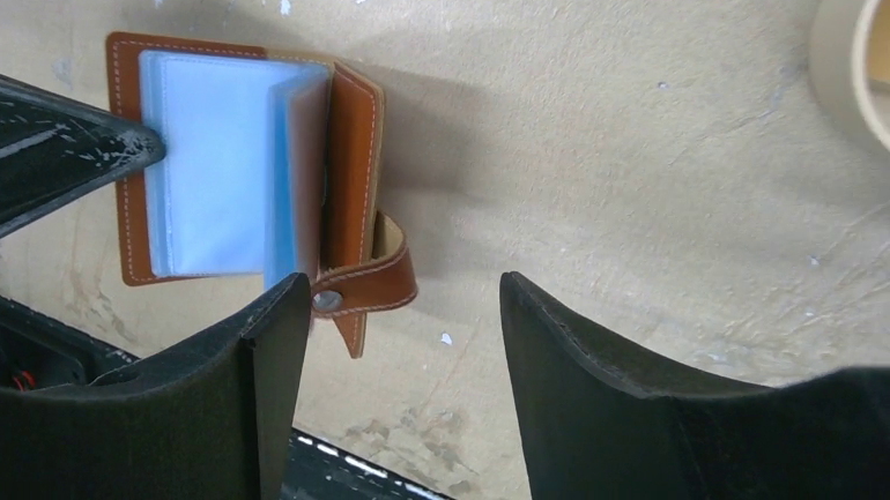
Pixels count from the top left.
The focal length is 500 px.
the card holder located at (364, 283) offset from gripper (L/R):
13 mm to the left.
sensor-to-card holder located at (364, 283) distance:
162 mm.
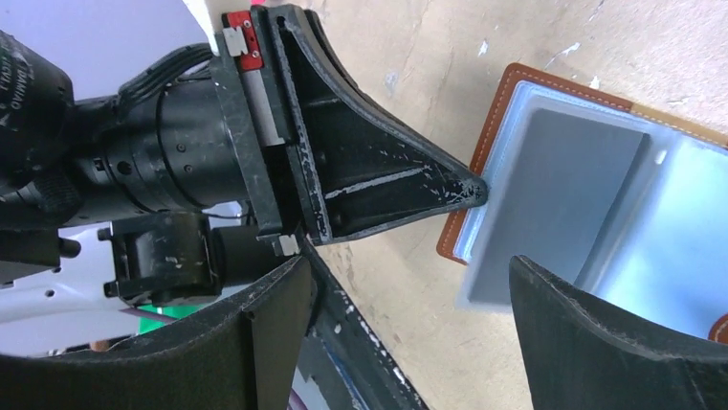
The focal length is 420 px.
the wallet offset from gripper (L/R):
102 mm to the right.
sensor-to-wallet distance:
162 mm.
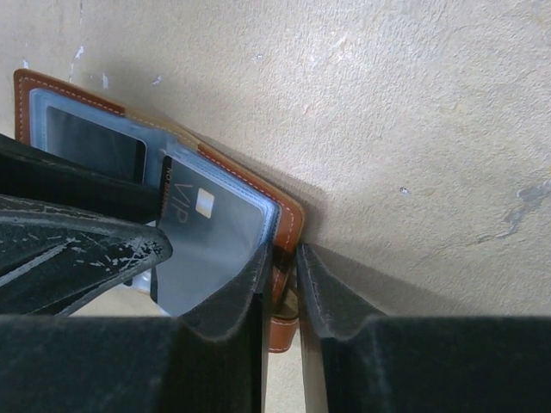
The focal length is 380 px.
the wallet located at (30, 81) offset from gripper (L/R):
117 mm to the left.
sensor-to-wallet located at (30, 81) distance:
171 mm.
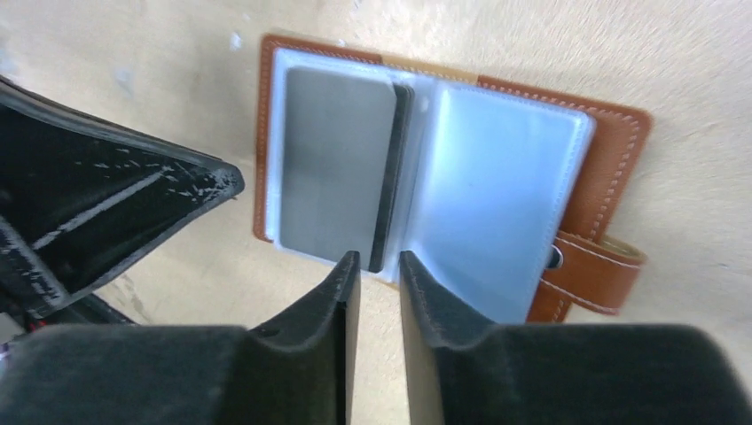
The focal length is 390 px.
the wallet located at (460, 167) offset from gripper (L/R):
30 mm to the right.
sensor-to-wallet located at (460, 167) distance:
143 mm.
